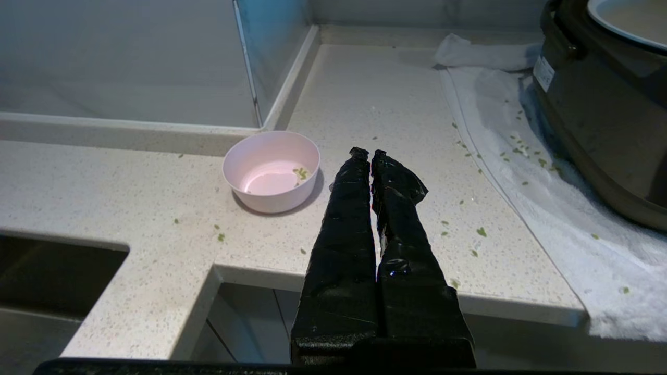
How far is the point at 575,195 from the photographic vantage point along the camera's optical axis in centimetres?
41.2

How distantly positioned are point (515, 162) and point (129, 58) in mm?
517

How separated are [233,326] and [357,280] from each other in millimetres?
394

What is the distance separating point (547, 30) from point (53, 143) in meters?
0.710

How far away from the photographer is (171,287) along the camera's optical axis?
0.344m

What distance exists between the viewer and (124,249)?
38.9cm

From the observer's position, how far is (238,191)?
387 mm

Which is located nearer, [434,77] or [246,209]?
[246,209]

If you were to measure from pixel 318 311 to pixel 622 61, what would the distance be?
0.415 metres

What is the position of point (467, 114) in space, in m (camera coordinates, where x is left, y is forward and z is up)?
(-0.217, 0.548, 0.129)

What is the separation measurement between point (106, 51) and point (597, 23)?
0.574 metres

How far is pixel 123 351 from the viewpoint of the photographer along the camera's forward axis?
0.301 m

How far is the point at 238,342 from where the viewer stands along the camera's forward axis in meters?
0.449

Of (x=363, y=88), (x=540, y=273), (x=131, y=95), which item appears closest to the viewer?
(x=540, y=273)

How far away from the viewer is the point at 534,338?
1.269 feet

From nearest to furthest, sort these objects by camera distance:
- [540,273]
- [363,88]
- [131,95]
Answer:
[540,273]
[131,95]
[363,88]

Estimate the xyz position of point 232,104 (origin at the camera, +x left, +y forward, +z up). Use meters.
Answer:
(0.131, 0.438, 0.116)

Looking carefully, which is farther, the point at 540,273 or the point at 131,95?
the point at 131,95

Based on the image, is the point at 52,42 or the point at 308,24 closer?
the point at 52,42

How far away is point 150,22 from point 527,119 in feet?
1.768

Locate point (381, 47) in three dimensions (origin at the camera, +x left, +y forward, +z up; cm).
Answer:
(-10.3, 72.7, 31.5)

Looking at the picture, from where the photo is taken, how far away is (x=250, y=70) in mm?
407

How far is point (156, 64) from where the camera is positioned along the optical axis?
1.349 ft
